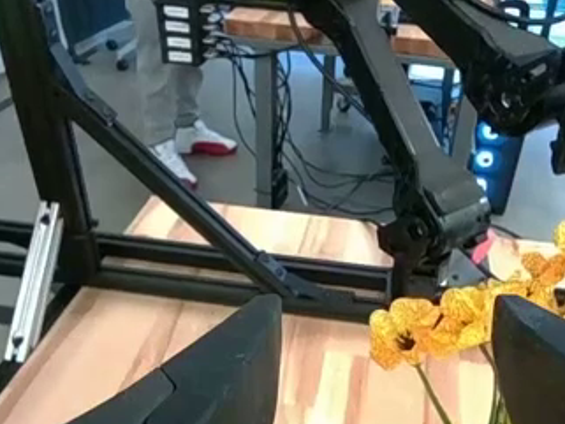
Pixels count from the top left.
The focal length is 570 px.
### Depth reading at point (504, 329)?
98 mm

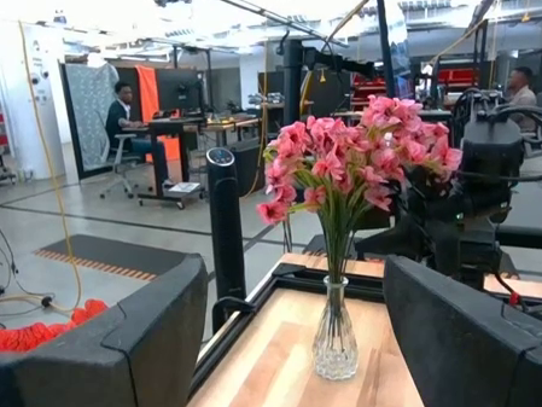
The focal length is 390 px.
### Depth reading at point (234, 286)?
1801 mm

